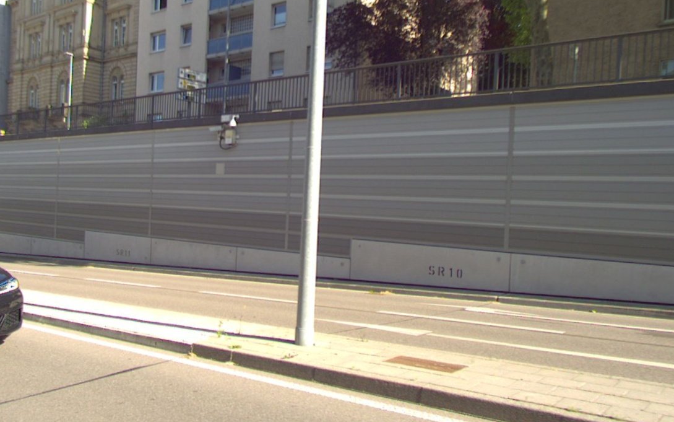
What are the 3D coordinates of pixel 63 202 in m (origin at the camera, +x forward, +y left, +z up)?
(23.48, 10.91, 0.32)

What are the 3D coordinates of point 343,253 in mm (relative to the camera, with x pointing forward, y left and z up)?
(16090, -122, -1071)

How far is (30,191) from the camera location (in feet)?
81.7

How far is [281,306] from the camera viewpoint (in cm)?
1104

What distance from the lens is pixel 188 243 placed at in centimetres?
1929

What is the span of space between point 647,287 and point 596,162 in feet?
8.03

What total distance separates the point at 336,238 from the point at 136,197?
27.7 feet

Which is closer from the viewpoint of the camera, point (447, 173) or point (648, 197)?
point (648, 197)

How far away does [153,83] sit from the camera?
45.2m

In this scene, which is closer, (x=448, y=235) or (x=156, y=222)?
(x=448, y=235)

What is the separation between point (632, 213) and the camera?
12585mm

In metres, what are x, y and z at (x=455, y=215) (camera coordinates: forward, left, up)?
(14.47, -2.64, -0.10)

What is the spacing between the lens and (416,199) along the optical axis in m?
15.0

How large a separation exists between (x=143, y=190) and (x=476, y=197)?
1171 cm

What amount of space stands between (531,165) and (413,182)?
8.87 ft

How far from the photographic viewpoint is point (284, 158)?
56.6 feet

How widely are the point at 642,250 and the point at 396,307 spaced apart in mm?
4738

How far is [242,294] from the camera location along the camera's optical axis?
13.6 metres

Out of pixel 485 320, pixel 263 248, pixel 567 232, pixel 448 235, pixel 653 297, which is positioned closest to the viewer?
pixel 485 320

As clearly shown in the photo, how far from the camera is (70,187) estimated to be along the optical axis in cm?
2315

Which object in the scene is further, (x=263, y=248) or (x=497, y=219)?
(x=263, y=248)

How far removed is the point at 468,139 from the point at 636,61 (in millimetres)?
14814

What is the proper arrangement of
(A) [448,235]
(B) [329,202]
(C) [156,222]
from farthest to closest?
(C) [156,222] > (B) [329,202] > (A) [448,235]
